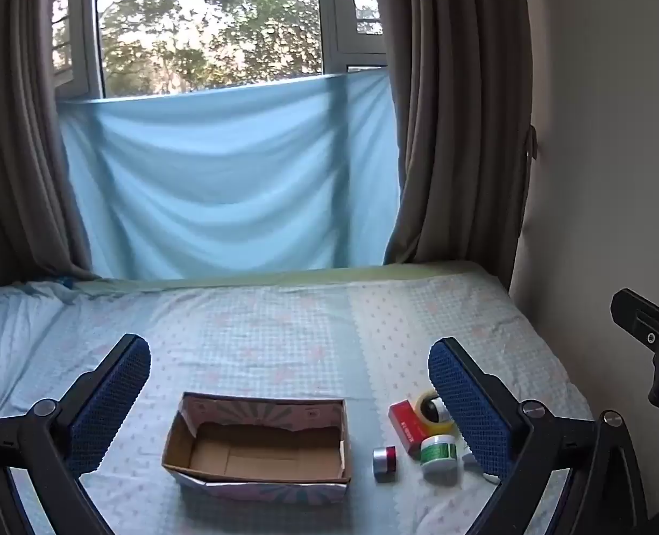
Query: Pixel (199, 250) and pixel (440, 98): which one is nearer to the camera? Return JSON.
Result: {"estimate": "pixel (440, 98)"}
Query: How far back from the lens is pixel (559, 138) (cm)? Return JSON.
Result: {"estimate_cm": 77}
Query: how far between pixel (199, 250) and pixel (493, 108)
(in cm) Return JSON.
Result: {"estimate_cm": 118}
Query: Kindly provide the distance between pixel (132, 22) and pixel (351, 127). (in cm) Return JSON.
Result: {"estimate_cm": 91}
Query: Camera distance of pixel (493, 108) (cm)? Return JSON.
Result: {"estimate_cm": 86}
Query: How far apart, point to point, are pixel (440, 98) and pixel (559, 138) (cm)? Return JSON.
Result: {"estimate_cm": 40}
Query: Check: pixel (351, 127) nearer than 200cm to camera? Return JSON.
Result: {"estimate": true}
